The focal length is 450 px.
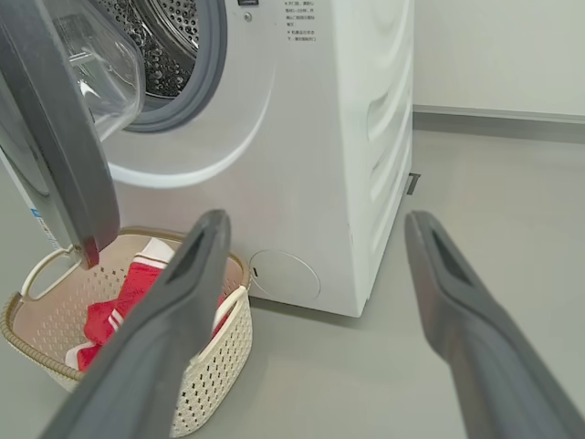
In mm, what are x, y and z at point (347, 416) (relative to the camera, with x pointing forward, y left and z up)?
(538, -66, -238)

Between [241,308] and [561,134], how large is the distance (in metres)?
0.872

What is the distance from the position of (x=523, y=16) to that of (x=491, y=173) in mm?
305

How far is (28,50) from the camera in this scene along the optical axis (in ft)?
0.842

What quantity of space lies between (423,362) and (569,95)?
0.662 metres

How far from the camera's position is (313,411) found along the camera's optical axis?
1.804 feet

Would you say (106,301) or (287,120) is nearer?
(287,120)

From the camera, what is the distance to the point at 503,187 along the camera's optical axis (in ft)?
2.866

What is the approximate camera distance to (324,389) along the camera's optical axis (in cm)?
57.4

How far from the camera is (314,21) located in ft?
1.331

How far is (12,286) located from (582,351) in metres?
0.918

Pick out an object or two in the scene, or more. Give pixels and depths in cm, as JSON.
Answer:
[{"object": "smooth grey floor", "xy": [583, 266], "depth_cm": 68.0}, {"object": "white washing machine", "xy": [319, 82], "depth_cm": 43.9}]

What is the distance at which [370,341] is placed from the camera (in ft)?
2.049

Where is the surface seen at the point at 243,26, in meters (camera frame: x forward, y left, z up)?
(0.450, 0.049, 0.193)

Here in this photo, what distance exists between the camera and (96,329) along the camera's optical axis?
61.0cm

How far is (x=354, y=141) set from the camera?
1.642 ft
